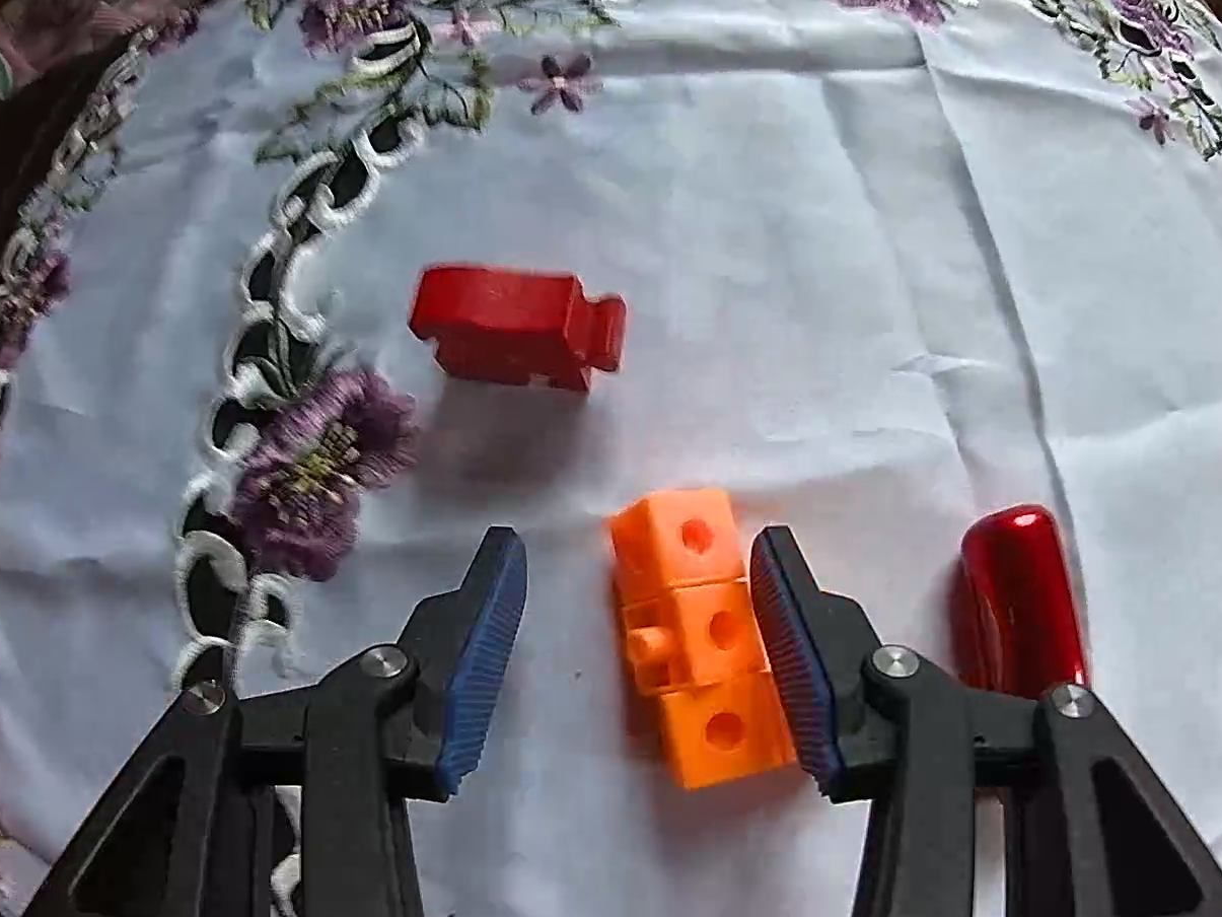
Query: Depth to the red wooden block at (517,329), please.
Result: 0.129 meters.
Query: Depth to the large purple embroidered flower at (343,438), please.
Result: 0.151 meters.
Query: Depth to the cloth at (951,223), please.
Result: 0.172 meters.
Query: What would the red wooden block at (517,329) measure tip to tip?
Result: 0.047 meters.
